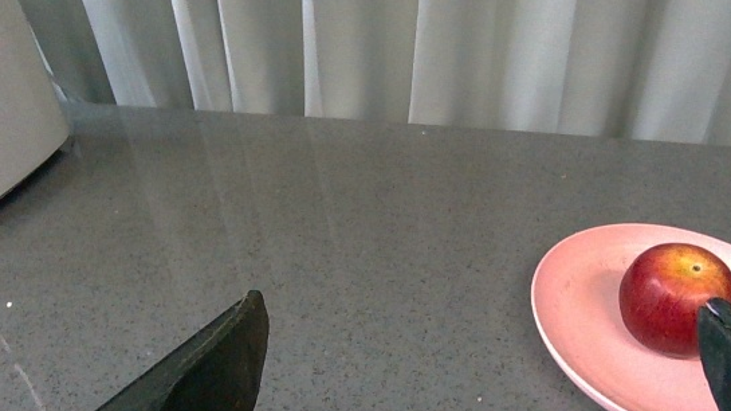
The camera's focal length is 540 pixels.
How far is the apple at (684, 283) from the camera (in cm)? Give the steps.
True size ≈ 8.0 cm
Edges: (639, 339), (711, 252)
Size in the image = √((711 − 639)² + (339 − 252)²) = 113 px
Distance = focal length × true size ÷ size in the image = 540 × 8.0 ÷ 113 = 38.2 cm
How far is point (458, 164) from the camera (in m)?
0.661
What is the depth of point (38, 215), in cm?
56.5
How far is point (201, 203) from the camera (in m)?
0.586
